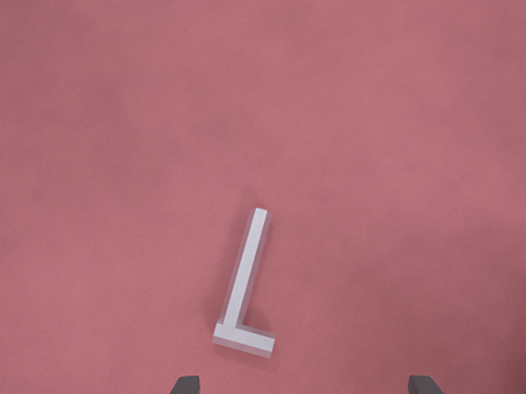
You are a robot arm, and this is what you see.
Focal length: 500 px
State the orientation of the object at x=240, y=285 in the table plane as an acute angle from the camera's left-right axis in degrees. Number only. 75
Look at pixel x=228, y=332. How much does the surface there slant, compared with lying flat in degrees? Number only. 1
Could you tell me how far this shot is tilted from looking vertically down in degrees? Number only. 20
